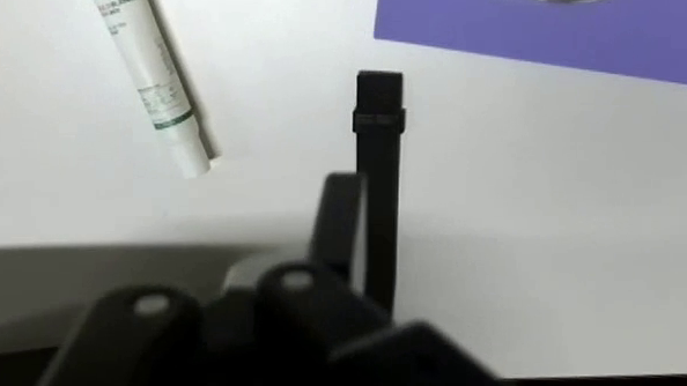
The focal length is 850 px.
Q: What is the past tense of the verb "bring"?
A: Brought
Q: Please tell me the depth of point (8, 287) as seen from the camera. Reply in plain English.
A: I'd say 0.567 meters.
Q: For this image, is the camera closer to point (130, 332) or not, when compared with the white tube near (139, 44)?
A: Yes
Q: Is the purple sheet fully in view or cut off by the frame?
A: Cut off by the frame
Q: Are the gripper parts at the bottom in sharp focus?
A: No, they look blurry.
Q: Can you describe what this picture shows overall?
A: A white surface holds a white tube with green markings, a long black strip with a band around it, and something flat and purple. Black gripper parts reach in from the bottom of the picture.
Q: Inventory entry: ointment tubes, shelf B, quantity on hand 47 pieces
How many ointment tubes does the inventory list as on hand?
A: The inventory lists 47 pieces on hand.
